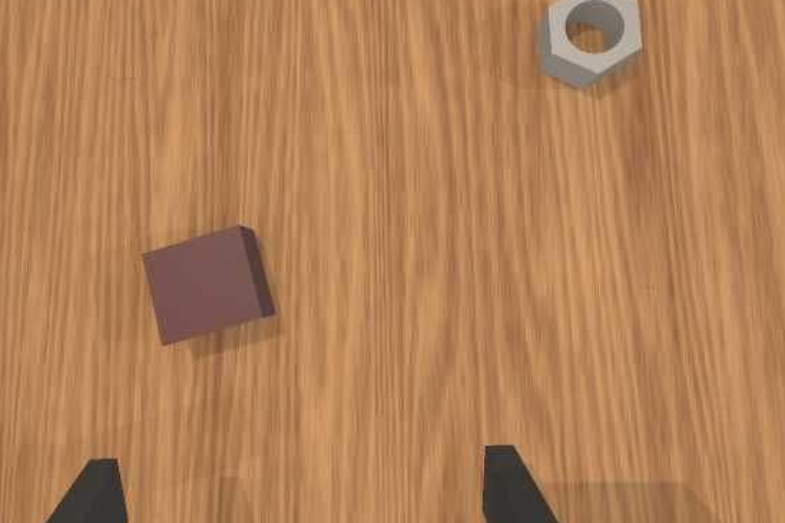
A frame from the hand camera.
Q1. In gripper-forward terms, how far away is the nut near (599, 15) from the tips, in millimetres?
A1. About 80 mm, forward only.

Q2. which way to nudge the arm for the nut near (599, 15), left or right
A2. Looks like right.

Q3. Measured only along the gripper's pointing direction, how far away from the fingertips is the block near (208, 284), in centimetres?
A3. 5.0 cm.

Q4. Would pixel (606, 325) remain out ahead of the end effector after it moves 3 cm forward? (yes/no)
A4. Yes

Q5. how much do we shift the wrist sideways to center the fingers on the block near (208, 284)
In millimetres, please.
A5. Something like 31 mm left.

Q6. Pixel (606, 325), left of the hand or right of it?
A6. It's right for pixel (606, 325).

